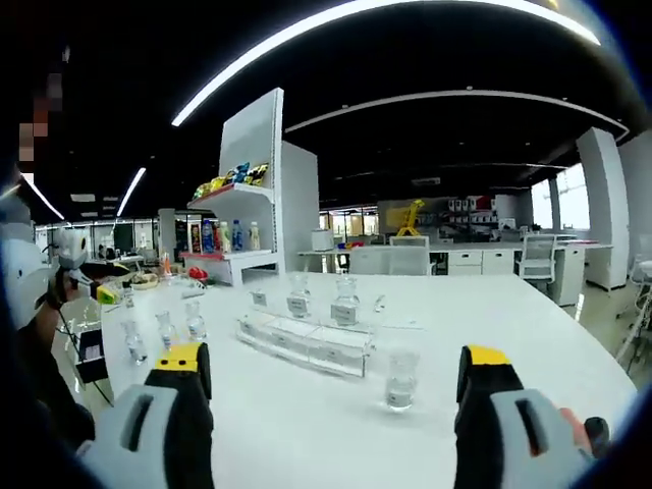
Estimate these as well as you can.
Work out how far pixel x=478, y=365 is from the camera's viewpoint. Reply in plain English.

Approximately 0.07 m.

Work out how far pixel x=196, y=219 is from the camera's viewpoint. Reply in plain English.

Approximately 6.53 m.

Work out how far pixel x=294, y=186 is from the camera's viewpoint. Reply in plain English.

Approximately 3.43 m.

Work out how far pixel x=492, y=323 is from the camera's viewpoint. Reply in plain English.

Approximately 0.42 m.

Work out how far pixel x=303, y=213 is from the camera's viewpoint. Reply in plain English.

Approximately 3.58 m.

Work out how far pixel x=387, y=271 is from the camera's viewpoint. Reply in plain English.

Approximately 1.24 m.

